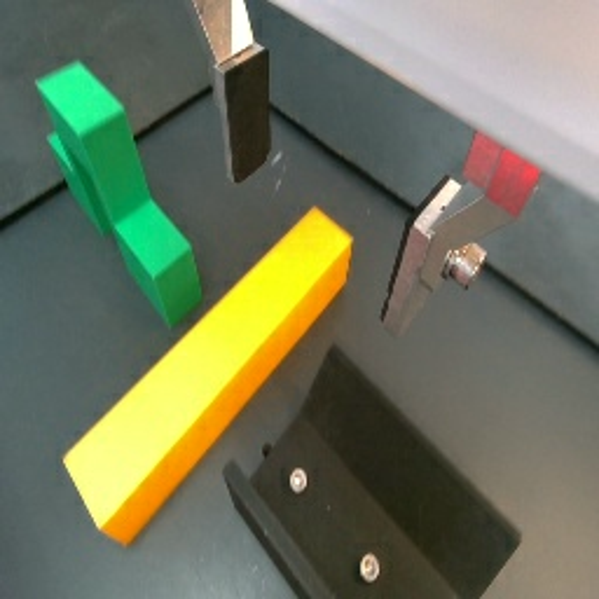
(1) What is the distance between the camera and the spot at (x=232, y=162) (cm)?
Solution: 16.6
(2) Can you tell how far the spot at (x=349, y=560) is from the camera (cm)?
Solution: 19.6
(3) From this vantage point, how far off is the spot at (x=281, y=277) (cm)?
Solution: 24.5
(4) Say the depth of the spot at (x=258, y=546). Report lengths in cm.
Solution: 20.4
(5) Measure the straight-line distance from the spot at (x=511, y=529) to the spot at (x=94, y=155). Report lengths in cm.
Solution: 27.7
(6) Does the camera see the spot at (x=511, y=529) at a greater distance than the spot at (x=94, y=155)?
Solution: No.
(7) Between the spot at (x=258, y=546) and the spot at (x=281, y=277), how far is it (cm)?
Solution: 12.3
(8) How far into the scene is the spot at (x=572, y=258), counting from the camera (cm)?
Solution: 26.5
